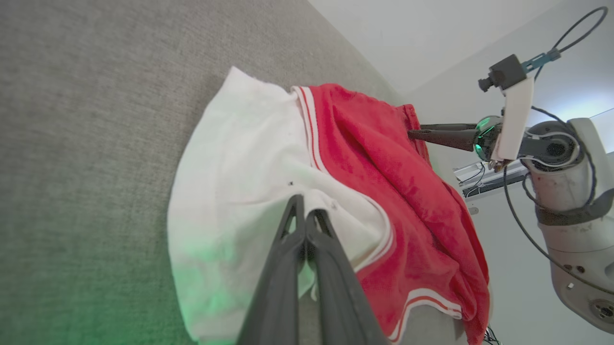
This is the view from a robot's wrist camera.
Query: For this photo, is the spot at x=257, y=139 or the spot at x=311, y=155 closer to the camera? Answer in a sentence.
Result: The spot at x=257, y=139 is nearer the lens.
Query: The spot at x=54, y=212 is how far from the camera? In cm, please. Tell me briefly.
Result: About 7.7 centimetres from the camera.
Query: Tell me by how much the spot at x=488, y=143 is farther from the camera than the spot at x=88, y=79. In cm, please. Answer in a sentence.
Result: The spot at x=488, y=143 sits 20.9 centimetres further back.
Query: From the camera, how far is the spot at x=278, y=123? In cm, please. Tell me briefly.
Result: Maybe 15.0 centimetres.
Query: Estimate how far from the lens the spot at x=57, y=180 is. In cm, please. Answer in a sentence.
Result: Its depth is about 7.9 centimetres.
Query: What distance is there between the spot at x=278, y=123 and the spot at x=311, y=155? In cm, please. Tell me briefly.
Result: Straight line: 3.1 centimetres.
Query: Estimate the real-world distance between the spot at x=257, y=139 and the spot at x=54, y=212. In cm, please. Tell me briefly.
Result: Around 8.8 centimetres.
